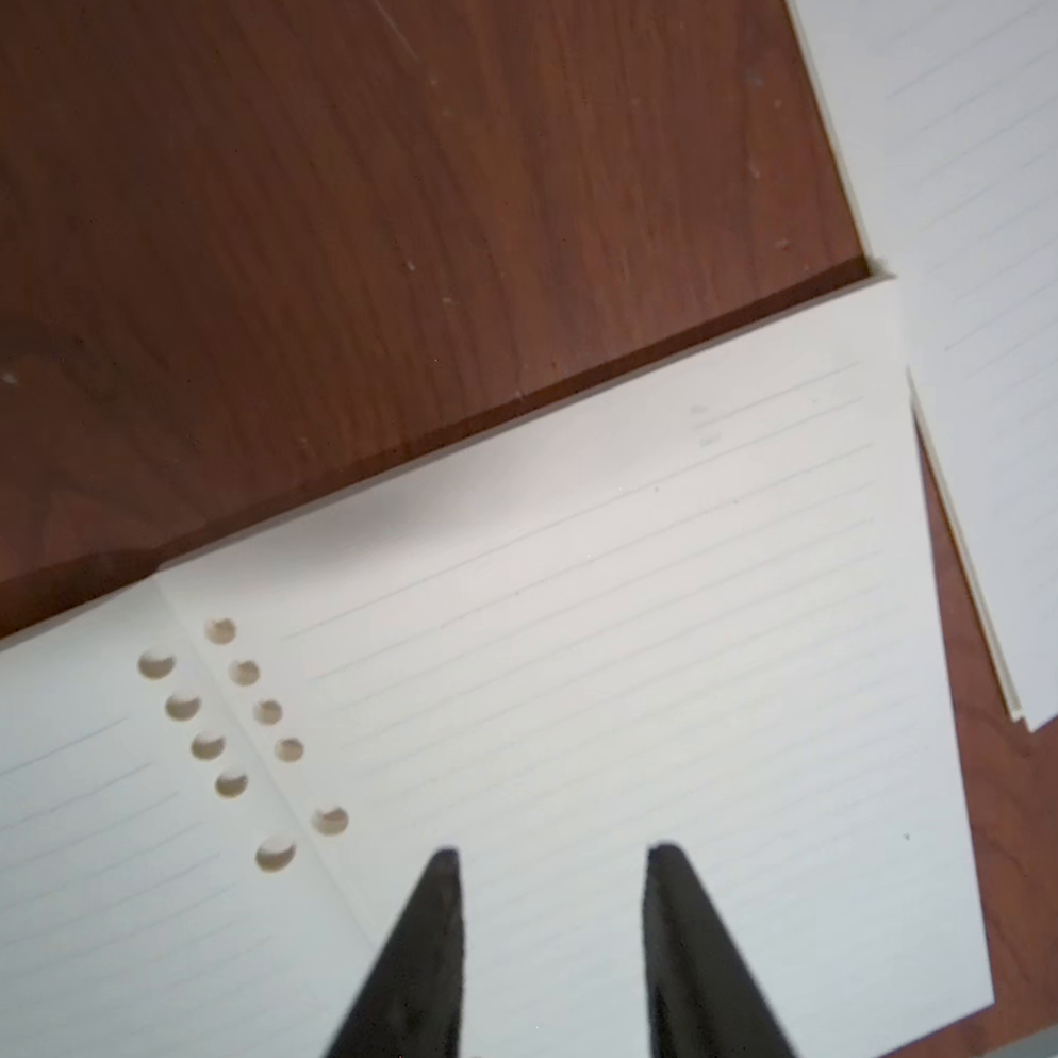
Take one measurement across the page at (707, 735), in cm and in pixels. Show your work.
Real size ≈ 15.3 cm
Edge pixels: (343, 884), (940, 641)
Apparent size = √((940 - 343)² + (884 - 641)²) = 645 px
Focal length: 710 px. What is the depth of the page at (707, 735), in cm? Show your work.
Distance from the camera = focal length · real size / apparent size = 710 · 15.3 / 645 = 16.8 cm
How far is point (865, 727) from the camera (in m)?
0.18
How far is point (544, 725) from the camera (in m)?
0.16
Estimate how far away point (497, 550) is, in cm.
14.8
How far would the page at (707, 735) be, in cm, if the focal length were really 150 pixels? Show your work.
Distance from the camera = focal length · real size / apparent size = 150 · 15.3 / 645 = 3.6 cm
